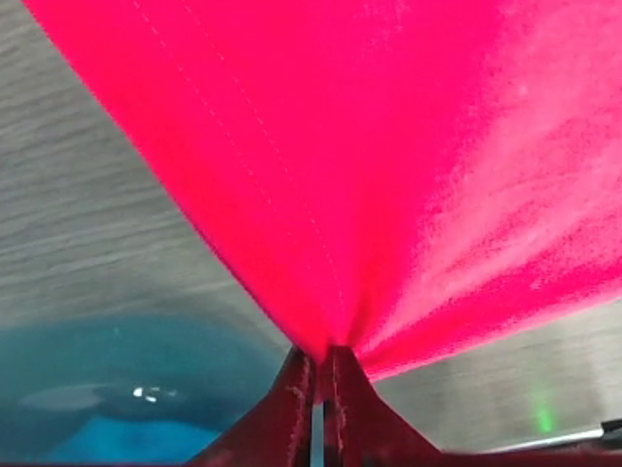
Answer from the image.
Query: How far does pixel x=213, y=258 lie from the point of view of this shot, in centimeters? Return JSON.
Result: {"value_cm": 18.2}
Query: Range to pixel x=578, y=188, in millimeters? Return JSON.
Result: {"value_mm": 149}
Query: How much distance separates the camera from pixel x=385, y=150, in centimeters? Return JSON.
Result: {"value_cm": 13.6}
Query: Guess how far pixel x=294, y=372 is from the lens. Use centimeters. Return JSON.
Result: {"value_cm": 11.8}
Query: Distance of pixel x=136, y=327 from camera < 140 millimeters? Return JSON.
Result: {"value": false}
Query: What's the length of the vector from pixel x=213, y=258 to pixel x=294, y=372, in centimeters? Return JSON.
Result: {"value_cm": 7.1}
